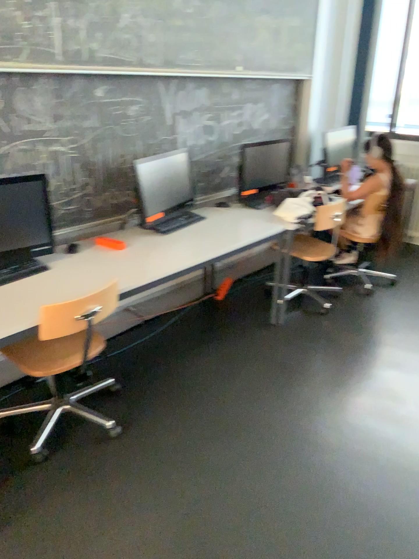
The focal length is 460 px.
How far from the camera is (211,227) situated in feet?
9.70

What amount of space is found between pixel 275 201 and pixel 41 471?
2.29 m

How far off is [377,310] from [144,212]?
1.93 m

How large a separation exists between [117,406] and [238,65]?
236 centimetres

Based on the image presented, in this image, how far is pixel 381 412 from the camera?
243 centimetres

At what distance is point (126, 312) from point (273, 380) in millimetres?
1222

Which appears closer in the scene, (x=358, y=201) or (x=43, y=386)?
(x=43, y=386)

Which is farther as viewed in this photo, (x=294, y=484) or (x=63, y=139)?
(x=63, y=139)

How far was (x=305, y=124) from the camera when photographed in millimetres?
4102

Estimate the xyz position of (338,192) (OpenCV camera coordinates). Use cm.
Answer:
(97, -60, 345)

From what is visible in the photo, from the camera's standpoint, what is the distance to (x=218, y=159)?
350 cm

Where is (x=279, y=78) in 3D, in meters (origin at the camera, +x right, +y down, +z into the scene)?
(0.56, -1.54, 3.68)

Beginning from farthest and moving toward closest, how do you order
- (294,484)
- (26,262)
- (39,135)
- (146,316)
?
(146,316) > (39,135) > (26,262) > (294,484)

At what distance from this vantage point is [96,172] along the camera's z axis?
8.93 feet

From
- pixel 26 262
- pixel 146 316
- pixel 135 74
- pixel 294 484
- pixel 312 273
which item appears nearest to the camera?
pixel 294 484

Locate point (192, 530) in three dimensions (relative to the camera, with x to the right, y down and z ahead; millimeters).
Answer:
(-63, 975, 1761)

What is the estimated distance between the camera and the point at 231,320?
333cm

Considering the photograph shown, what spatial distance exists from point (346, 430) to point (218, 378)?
762 mm

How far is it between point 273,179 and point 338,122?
1.39 meters

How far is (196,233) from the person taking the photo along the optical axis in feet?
9.30

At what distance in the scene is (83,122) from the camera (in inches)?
101

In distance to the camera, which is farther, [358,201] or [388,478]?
[358,201]

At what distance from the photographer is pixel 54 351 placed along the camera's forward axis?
2121mm
